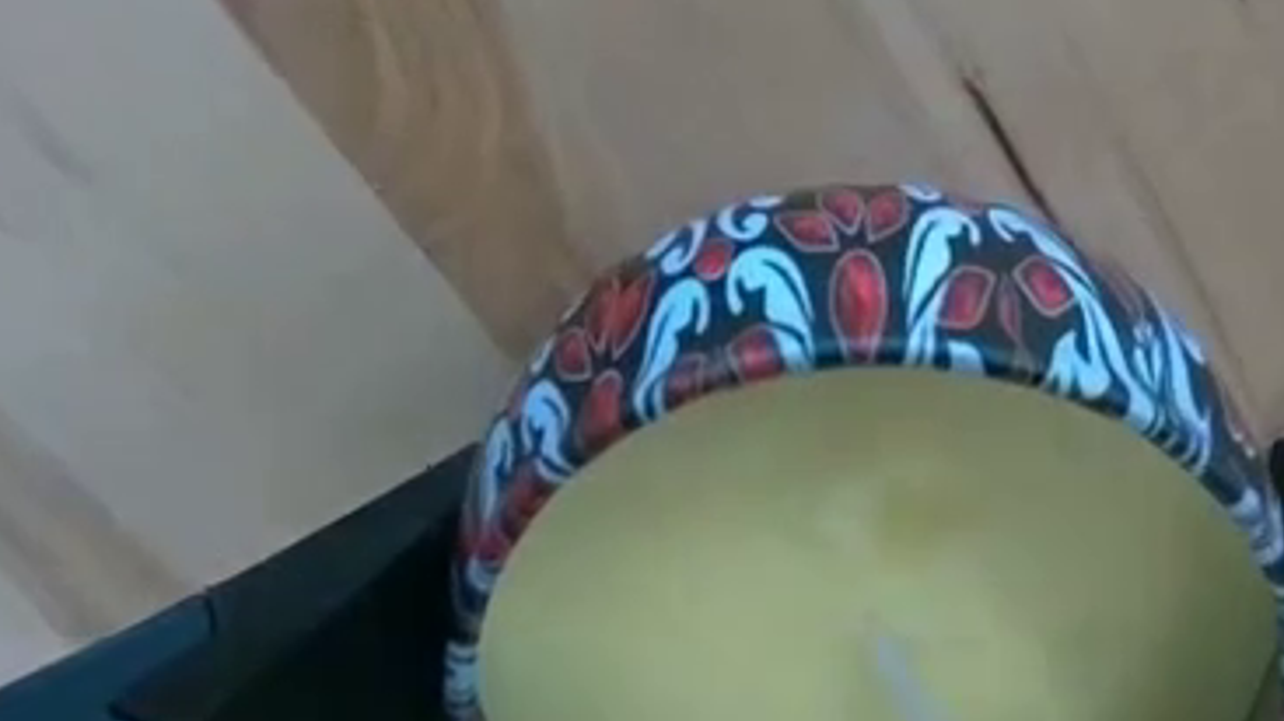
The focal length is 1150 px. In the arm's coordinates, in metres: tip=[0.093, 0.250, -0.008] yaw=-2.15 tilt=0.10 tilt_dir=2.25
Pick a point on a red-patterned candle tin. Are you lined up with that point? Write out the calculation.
Red-patterned candle tin: at (876, 631)
Going straight down, the gripper lands at: (928, 508)
Gap right in the image ≈ -0.005 m
Gap up in the image ≈ -0.010 m
Image right, in the arm's axes = (cos(yaw), sin(yaw)) = (cos(-2.15), sin(-2.15)) = (-0.547, -0.837)
Image up, in the arm's axes = (-sin(yaw), cos(yaw)) = (0.837, -0.547)
Move = gap right × image right + gap up × image up = -0.005 × (-0.547, -0.837) + (-0.010) × (0.837, -0.547) = (-0.006, 0.010) m
New position = tip + move = (0.093, 0.250) + (-0.006, 0.010) = (0.087, 0.260) m
Length of the move = √((-0.006)² + 0.010²) = 0.012 m
Lined up (within 0.02 m)? 0.012 < 0.02, so yes
